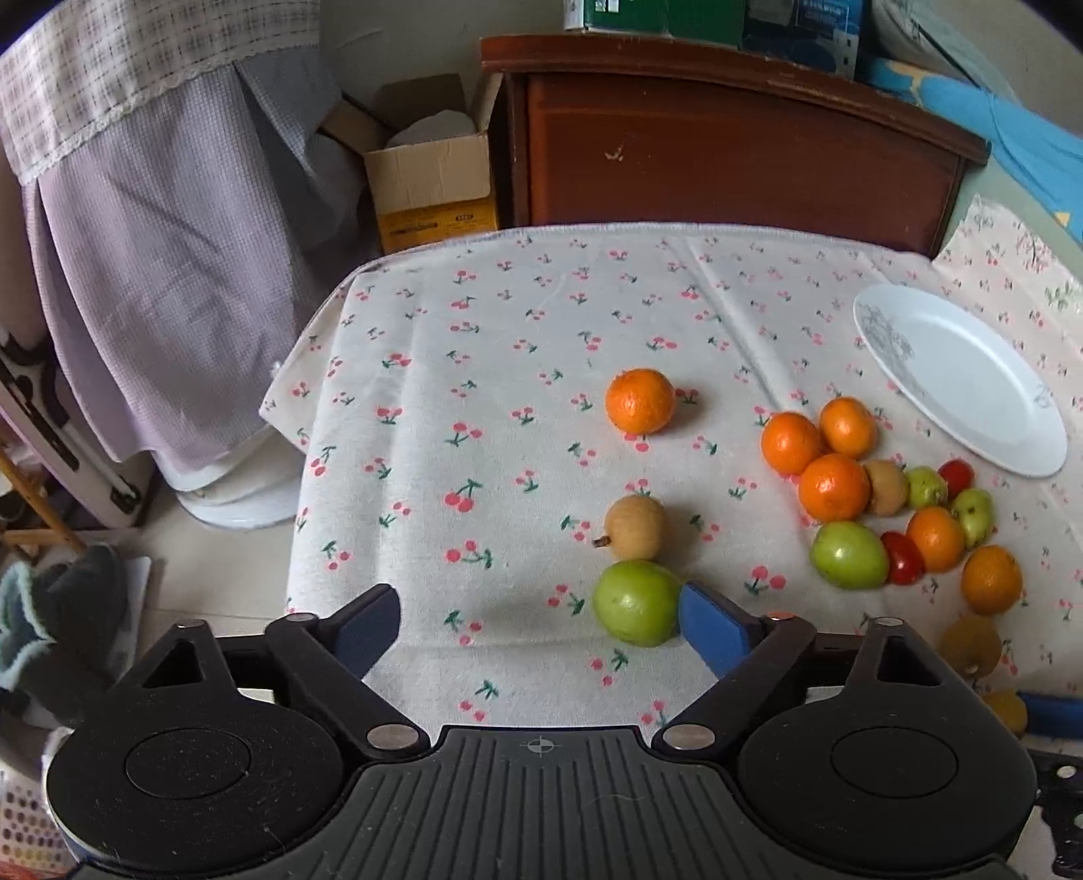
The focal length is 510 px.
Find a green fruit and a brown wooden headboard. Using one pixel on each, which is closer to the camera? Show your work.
Green fruit: pixel (637, 594), depth ≈ 15.8 cm
Brown wooden headboard: pixel (614, 126), depth ≈ 30.9 cm
Comparison: 15.8 < 30.9
Closer to the camera: green fruit
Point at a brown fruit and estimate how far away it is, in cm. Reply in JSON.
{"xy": [889, 484], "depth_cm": 19.1}
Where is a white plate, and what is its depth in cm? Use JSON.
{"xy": [960, 374], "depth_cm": 27.2}
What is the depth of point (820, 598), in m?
0.178
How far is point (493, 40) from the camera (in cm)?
24.4
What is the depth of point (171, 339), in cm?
38.3
